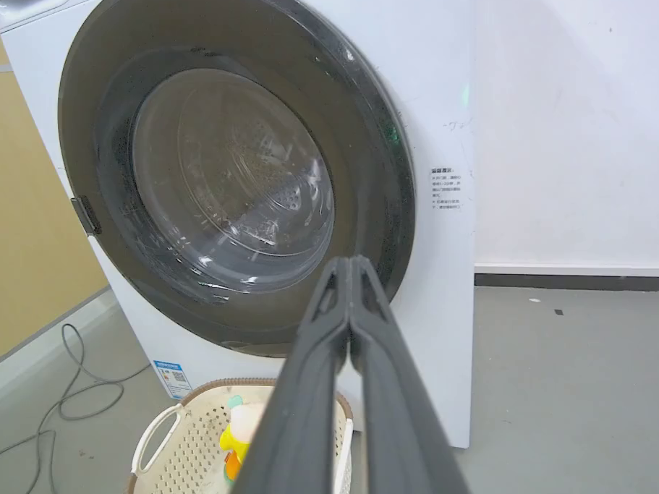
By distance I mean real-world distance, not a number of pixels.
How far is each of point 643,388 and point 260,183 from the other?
78.6 cm

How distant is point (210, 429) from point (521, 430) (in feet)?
1.81

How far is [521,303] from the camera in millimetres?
898

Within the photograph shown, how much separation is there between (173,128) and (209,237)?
0.17m

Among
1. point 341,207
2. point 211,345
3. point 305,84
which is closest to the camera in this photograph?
point 305,84

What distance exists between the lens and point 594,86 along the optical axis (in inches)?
27.44

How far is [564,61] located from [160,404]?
1151 mm

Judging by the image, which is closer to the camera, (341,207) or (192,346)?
(341,207)

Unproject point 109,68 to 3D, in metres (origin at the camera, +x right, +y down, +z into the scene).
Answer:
(-0.253, -0.206, 0.409)

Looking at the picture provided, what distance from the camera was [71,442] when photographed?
30.14 inches

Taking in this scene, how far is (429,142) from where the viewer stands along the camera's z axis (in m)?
0.36

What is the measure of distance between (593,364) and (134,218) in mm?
894

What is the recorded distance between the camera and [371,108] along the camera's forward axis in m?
0.32

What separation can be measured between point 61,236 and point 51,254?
0.06 m

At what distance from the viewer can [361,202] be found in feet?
1.25

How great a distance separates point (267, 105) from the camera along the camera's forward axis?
42.0 cm

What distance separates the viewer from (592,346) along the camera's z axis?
2.403 ft

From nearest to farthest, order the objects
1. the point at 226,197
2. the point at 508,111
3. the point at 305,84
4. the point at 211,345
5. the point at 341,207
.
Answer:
the point at 305,84, the point at 341,207, the point at 226,197, the point at 211,345, the point at 508,111

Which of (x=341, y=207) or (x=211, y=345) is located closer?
(x=341, y=207)

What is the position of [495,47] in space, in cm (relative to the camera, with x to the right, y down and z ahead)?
(34.7, -42.0, 72.3)

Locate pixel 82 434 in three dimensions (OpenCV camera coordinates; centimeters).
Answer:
(-54.3, 41.3, 77.7)

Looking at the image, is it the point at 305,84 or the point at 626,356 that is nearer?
the point at 305,84

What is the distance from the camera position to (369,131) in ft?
1.10
